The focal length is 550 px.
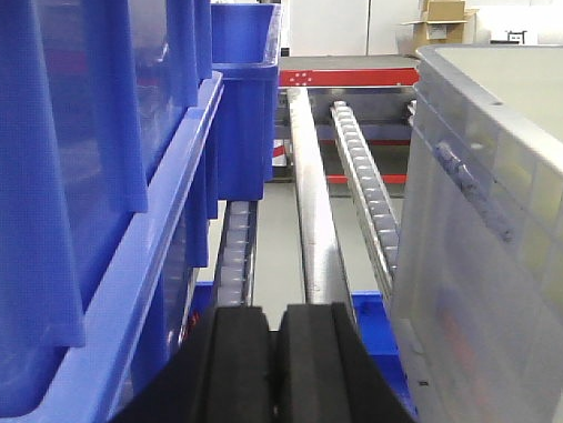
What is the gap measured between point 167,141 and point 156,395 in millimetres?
304

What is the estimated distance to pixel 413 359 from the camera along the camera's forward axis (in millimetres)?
414

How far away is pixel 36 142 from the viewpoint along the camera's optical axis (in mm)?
149

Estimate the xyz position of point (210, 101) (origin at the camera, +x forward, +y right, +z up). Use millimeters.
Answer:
(461, -60, 93)

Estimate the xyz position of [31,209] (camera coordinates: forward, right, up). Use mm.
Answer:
(156, -71, 1)

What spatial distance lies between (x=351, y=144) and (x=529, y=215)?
2.228 feet

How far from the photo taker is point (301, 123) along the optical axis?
0.91 m

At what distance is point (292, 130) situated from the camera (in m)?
0.88

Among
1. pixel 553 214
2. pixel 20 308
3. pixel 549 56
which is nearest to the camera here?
pixel 20 308

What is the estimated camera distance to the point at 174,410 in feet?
0.26

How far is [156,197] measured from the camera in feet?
0.95

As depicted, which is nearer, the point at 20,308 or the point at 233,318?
the point at 233,318

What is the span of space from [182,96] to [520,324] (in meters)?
0.29

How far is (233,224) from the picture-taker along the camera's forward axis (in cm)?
64.2

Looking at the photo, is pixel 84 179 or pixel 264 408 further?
pixel 84 179

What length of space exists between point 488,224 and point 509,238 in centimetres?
2.3

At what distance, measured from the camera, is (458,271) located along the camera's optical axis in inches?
12.63
